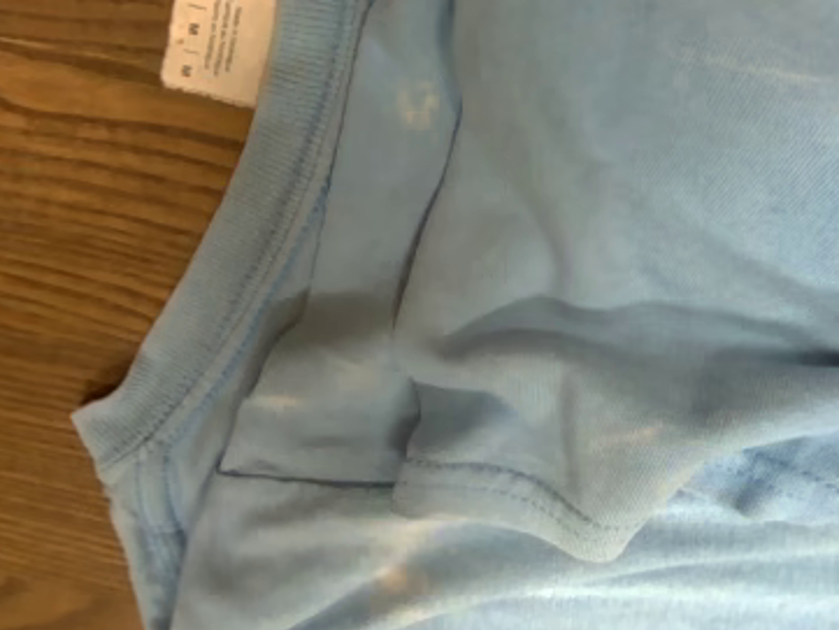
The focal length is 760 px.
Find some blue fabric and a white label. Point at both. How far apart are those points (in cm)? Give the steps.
Blue fabric: pixel (593, 405), depth ≈ 17.6 cm
White label: pixel (226, 54), depth ≈ 16.8 cm
Gap across the image ≈ 11.5 cm
Depth gap = 17.6 - 16.8 = 0.8 cm
Distance = sqrt(gap across the image^2 + depth gap^2) = sqrt(11.5^2 + 0.8^2) = 11.5 cm
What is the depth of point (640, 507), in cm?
18.0
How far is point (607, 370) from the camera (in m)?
0.175
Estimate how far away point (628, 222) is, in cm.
16.0
